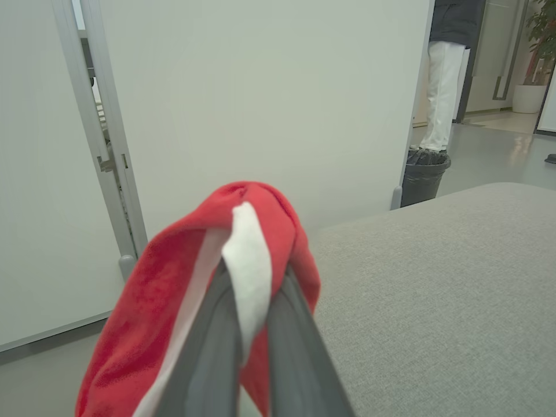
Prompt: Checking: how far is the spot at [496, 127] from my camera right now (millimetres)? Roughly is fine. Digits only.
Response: 3475

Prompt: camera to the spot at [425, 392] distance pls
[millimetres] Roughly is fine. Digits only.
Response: 263

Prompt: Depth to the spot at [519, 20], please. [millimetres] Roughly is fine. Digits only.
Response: 3504

